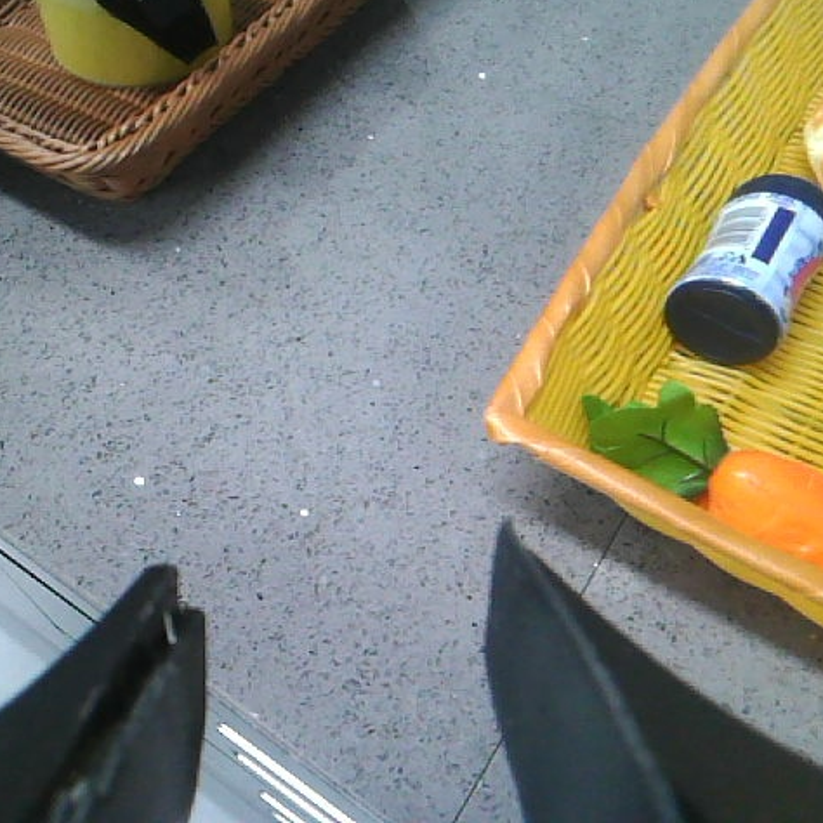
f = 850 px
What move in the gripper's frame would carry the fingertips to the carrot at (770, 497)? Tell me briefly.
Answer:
Shift 14.9cm to the right, 6.8cm down and 16.6cm forward.
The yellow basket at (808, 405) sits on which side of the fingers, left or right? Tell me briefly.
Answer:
Easy: right.
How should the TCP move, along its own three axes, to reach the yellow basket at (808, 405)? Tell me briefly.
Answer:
You'd move 19.8cm to the right, 6.3cm down and 23.9cm forward.
